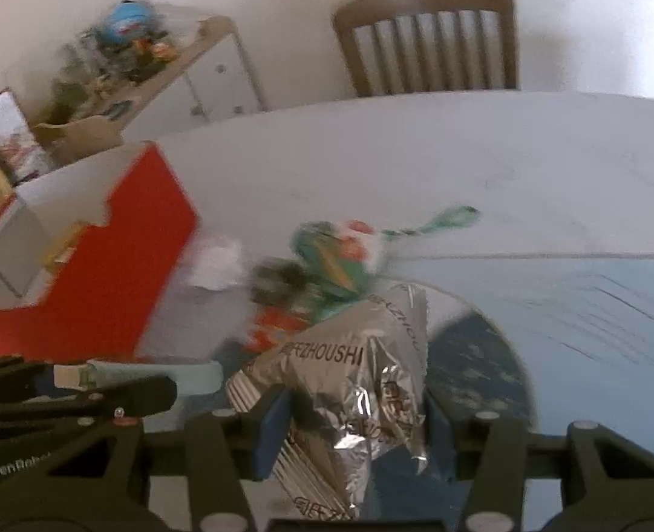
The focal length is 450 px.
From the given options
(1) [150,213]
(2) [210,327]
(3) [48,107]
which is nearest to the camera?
(2) [210,327]

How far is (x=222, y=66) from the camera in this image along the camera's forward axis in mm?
1113

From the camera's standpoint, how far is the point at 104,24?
3.465ft

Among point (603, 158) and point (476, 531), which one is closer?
point (476, 531)

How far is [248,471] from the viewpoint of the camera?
93mm

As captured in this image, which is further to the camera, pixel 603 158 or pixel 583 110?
pixel 583 110

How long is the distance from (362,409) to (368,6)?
1086mm

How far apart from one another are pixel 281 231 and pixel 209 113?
77.6 centimetres

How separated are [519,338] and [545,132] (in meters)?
0.261

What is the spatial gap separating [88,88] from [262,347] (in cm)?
96.7

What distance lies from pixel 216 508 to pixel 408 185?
1.265 ft

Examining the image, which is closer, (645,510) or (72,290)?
(645,510)

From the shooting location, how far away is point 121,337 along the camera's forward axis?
0.353 m

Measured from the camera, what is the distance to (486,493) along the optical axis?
61 mm

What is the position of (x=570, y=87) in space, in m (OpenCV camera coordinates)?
(0.667, -0.512, 1.058)

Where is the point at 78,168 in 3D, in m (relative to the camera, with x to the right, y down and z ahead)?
(-0.287, -0.115, 0.457)

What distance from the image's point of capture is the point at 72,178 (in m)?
0.469

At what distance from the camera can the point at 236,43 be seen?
1180mm

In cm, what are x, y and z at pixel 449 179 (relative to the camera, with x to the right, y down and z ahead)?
(11.4, -8.2, 40.6)

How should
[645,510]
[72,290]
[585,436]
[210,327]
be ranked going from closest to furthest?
[645,510] < [585,436] < [72,290] < [210,327]

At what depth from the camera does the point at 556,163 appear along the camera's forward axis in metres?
0.383

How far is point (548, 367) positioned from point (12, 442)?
0.919ft

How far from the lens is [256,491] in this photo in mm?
242
